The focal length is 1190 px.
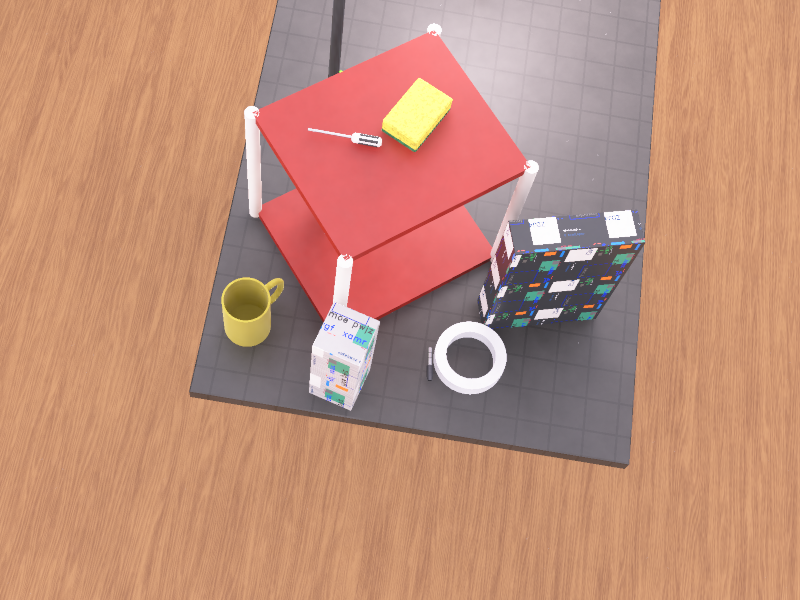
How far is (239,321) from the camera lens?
67.58 inches

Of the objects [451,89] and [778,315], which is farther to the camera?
[778,315]

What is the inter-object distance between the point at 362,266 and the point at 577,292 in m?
0.338

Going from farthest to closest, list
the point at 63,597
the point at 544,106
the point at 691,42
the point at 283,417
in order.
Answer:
1. the point at 691,42
2. the point at 283,417
3. the point at 63,597
4. the point at 544,106

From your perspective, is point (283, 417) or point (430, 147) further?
point (283, 417)

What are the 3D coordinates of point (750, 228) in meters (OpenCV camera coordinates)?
(0.877, -0.179, 2.988)

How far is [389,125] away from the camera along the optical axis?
160.7 centimetres

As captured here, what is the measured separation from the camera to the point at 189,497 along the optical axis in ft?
8.518

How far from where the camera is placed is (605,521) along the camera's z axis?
266.2cm

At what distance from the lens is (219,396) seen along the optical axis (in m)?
1.776

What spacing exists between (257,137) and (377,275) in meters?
0.313

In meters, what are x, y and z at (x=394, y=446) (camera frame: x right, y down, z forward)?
(-0.012, 0.329, 2.684)

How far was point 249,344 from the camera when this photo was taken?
1801 mm

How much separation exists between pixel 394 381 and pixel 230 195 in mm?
1212

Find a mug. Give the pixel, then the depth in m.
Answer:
(249, 306), 1.830 m

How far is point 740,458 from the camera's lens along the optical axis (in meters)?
2.749

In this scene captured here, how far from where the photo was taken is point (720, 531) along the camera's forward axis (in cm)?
267.8

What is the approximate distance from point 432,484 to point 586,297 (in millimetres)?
988
